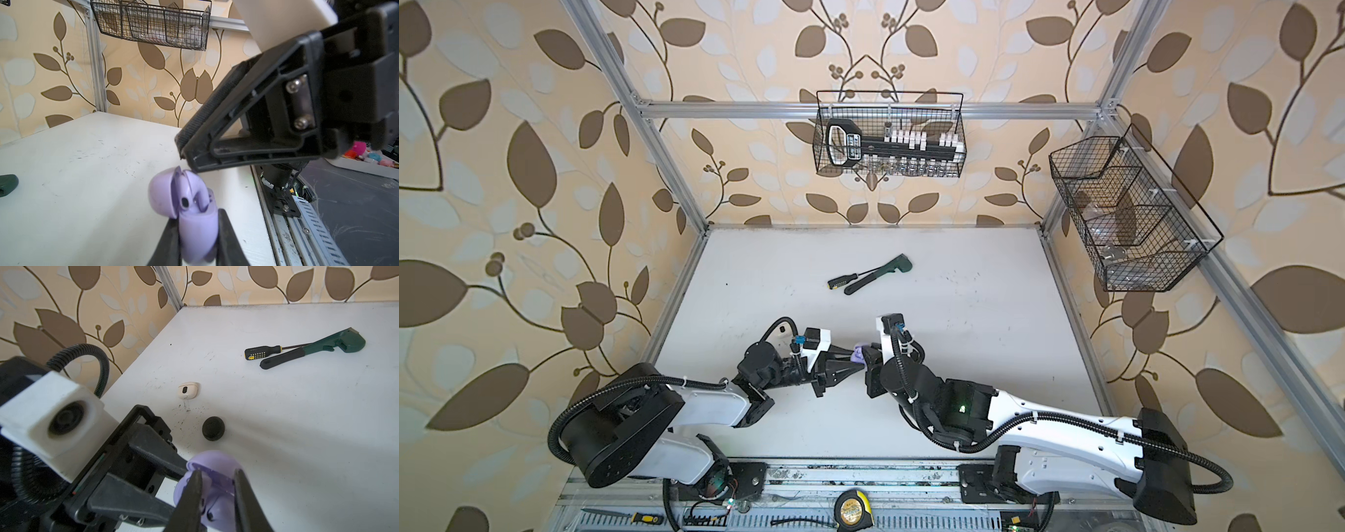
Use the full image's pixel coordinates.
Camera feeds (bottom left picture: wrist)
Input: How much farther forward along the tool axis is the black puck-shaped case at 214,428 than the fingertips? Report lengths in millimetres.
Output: 207
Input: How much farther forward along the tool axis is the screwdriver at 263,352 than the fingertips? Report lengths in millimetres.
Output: 349
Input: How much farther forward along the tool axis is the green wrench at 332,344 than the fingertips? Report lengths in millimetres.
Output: 314
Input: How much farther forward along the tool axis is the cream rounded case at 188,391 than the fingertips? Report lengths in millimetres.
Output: 307
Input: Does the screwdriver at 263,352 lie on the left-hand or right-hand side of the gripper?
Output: right
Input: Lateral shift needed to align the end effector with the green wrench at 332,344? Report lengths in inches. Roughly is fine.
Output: 11 to the right
